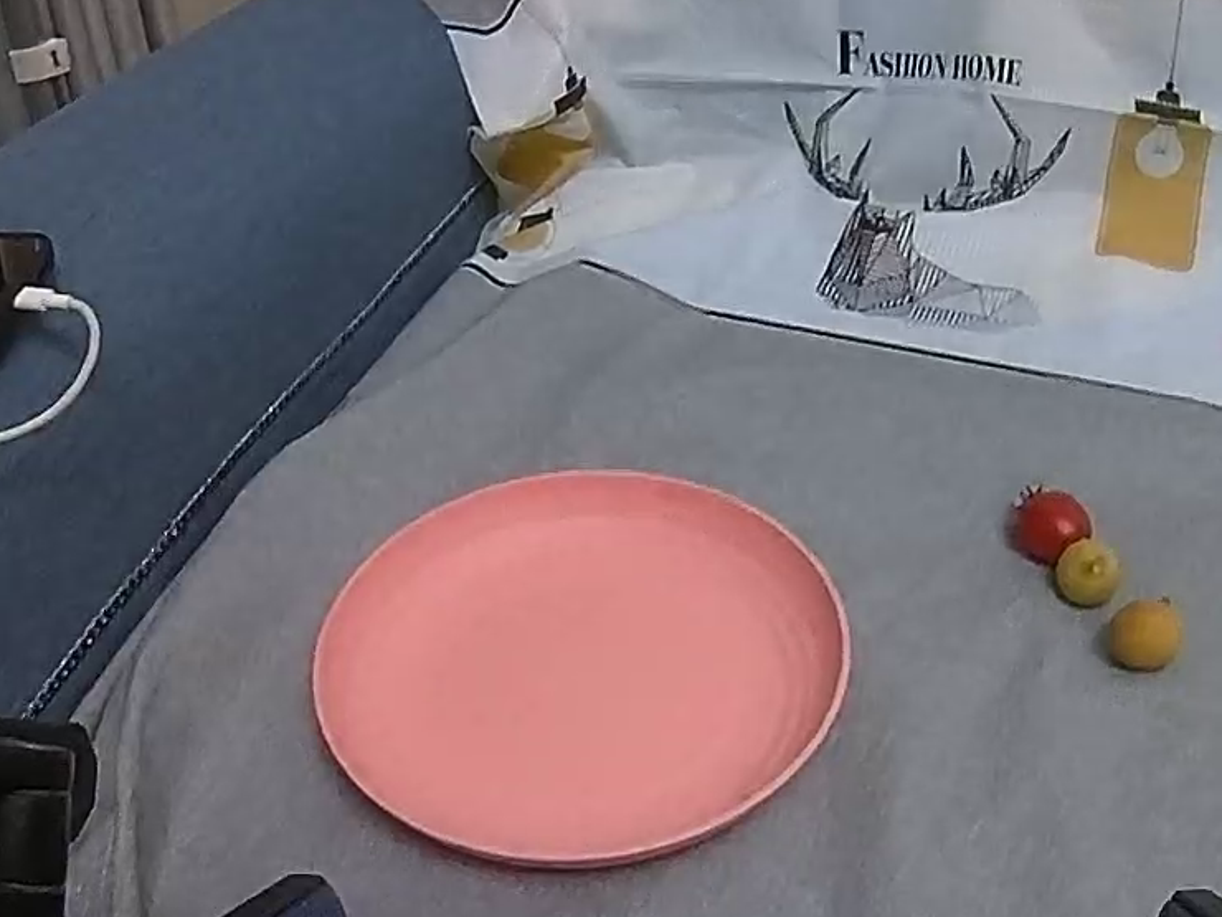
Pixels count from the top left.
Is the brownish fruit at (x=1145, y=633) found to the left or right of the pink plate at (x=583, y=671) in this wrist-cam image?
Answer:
right
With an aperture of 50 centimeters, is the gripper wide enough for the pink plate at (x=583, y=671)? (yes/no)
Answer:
Yes.
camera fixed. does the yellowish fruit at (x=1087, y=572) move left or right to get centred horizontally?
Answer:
left
